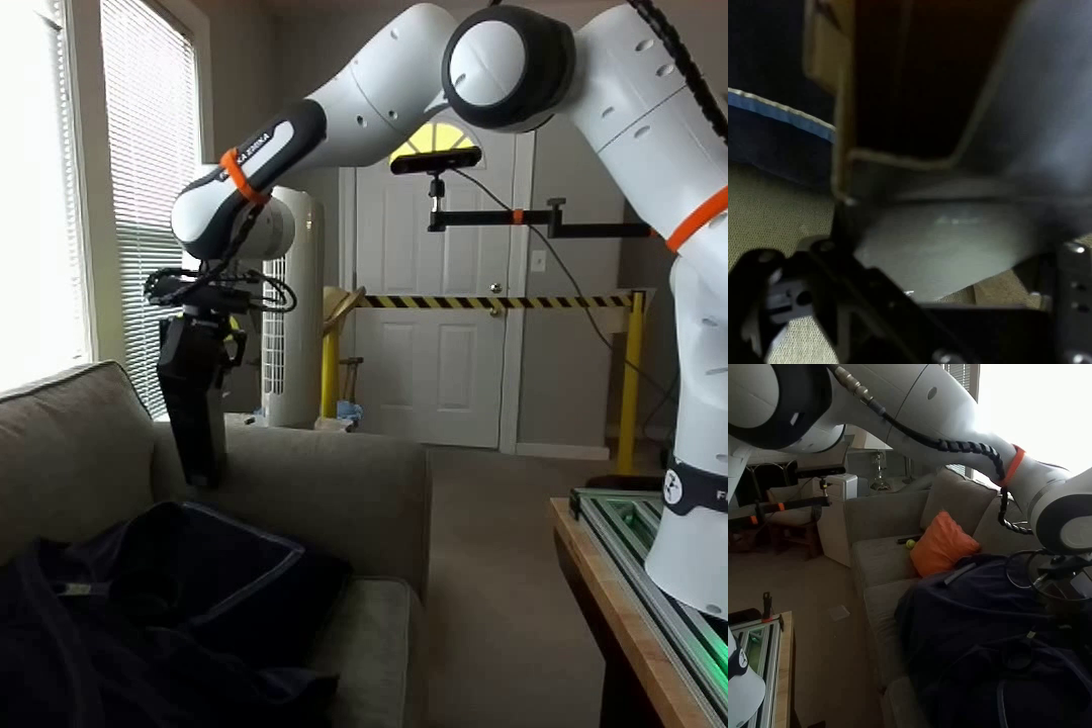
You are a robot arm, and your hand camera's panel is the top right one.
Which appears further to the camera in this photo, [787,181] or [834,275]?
[787,181]

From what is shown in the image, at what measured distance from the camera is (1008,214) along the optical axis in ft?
0.40

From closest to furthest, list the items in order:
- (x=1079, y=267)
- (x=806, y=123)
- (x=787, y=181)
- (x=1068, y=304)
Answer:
(x=1068, y=304), (x=1079, y=267), (x=806, y=123), (x=787, y=181)

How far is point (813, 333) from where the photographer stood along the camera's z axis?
0.46 metres

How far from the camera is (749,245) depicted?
444 millimetres

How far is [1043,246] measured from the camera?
13.5 cm

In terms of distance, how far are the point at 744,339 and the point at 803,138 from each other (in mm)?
355

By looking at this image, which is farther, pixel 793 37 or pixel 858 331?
pixel 793 37

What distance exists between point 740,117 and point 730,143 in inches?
1.68

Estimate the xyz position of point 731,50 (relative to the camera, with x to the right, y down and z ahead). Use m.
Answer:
(-0.187, -0.140, 0.370)

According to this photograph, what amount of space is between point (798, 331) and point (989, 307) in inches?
16.23

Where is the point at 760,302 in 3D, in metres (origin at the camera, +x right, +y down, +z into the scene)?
(-0.038, 0.031, 0.090)

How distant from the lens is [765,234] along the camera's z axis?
1.506 feet

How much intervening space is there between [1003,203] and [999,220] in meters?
0.01

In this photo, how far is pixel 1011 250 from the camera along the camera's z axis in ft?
0.47

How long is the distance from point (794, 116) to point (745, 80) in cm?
6.4

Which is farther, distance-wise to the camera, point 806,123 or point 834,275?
point 806,123

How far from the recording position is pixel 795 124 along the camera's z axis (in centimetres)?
40.0

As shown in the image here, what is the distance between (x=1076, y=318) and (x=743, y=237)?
43.5 cm

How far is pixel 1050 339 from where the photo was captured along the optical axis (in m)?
0.08

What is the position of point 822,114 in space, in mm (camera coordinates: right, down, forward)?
(-95, -74, 395)

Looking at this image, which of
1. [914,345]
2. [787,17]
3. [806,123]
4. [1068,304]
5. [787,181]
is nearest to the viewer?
[914,345]

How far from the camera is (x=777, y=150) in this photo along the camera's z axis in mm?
428
